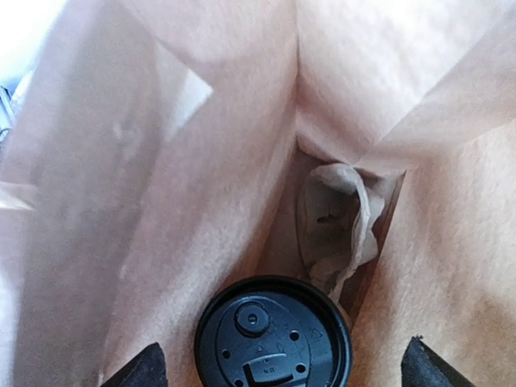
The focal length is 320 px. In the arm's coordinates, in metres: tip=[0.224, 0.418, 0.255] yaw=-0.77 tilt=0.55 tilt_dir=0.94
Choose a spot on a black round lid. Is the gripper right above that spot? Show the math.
Black round lid: pixel (273, 344)
Spot straight below the gripper: (291, 325)
Offset right in the picture ≈ -0.008 m
Offset up in the picture ≈ -0.009 m
Picture right, in the arm's axes = (cos(yaw), sin(yaw)) = (cos(-0.77), sin(-0.77)) = (0.718, -0.696)
Picture up, in the arm's axes = (-sin(yaw), cos(yaw)) = (0.696, 0.718)
Move = offset right * picture right + offset up * picture up = -0.008 * (0.718, -0.696) + (-0.009) * (0.696, 0.718) = (-0.012, -0.001) m
Target = tip + move = (0.224, 0.418) + (-0.012, -0.001) = (0.212, 0.417) m
Length of the move = sqrt((-0.012)^2 + (-0.001)^2) = 0.012 m
Lined up (within 0.02 m)? 0.012 < 0.02, so yes
